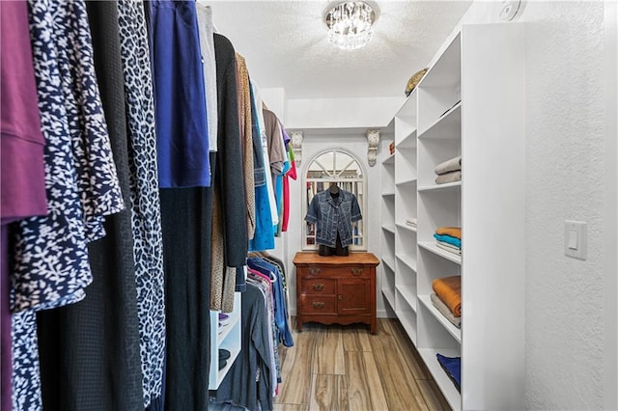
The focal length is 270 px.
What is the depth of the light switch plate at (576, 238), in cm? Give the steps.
Edge pixels: (576, 220), (575, 258)
Real size ≈ 12.8 cm
Apparent size = √((576 − 575)² + (258 − 220)²) = 38 px
Depth = focal length × real size ÷ apparent size = 270 × 12.8 ÷ 38 = 90.9 cm
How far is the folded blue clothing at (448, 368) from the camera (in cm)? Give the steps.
Edge pixels: (436, 354), (460, 388)
Real size ≈ 22.6 cm
Apparent size = √((460 − 436)² + (388 − 354)²) = 42 px
Depth = focal length × real size ÷ apparent size = 270 × 22.6 ÷ 42 = 145.3 cm
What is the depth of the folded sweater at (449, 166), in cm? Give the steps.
Edge pixels: (434, 169), (461, 163)
Real size ≈ 14.6 cm
Apparent size = √((461 − 434)² + (169 − 163)²) = 28 px
Depth = focal length × real size ÷ apparent size = 270 × 14.6 ÷ 28 = 140.8 cm
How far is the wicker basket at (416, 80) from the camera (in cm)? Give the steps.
Edge pixels: (428, 67), (406, 96)
Real size ≈ 26.1 cm
Apparent size = √((428 − 406)² + (96 − 67)²) = 36 px
Depth = focal length × real size ÷ apparent size = 270 × 26.1 ÷ 36 = 195.8 cm
